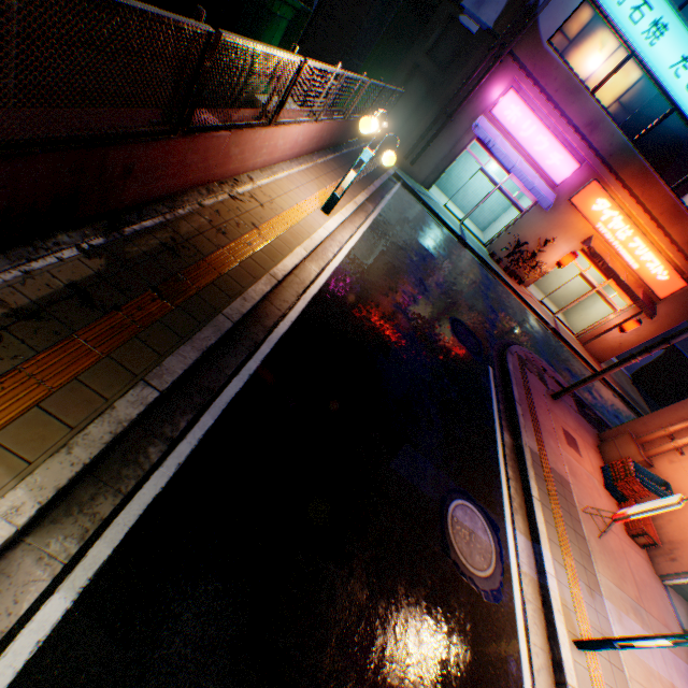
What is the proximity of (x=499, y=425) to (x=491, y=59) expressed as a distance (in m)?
14.9

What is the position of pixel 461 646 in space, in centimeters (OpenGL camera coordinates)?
(140, -359, -408)

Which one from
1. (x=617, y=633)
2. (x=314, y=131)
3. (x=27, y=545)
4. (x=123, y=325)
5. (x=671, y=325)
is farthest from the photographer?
(x=671, y=325)

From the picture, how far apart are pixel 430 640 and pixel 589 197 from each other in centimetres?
1856

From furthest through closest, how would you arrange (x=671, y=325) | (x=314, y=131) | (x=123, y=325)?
(x=671, y=325)
(x=314, y=131)
(x=123, y=325)

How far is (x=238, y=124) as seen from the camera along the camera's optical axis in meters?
5.22

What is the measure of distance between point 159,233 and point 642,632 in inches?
415

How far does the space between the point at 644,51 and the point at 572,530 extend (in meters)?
17.0

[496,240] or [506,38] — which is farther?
[496,240]

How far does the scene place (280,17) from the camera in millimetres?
27953

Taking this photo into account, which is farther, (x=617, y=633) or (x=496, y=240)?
(x=496, y=240)

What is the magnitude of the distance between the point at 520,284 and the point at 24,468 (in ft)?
65.5

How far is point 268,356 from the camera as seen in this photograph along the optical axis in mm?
4812

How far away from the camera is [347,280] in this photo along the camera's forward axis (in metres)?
7.50

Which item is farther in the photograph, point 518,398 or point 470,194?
point 470,194

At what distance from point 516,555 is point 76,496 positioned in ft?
20.4

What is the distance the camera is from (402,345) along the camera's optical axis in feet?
24.1

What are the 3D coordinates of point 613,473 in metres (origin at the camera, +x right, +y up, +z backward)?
(7.30, -3.51, -9.32)

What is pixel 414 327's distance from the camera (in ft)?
26.9

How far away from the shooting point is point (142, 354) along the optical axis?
3.49 meters

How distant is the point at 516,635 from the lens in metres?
4.69

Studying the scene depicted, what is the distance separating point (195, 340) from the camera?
3.97 meters

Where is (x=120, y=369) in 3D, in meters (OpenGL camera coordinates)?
(-2.13, -0.24, -3.28)
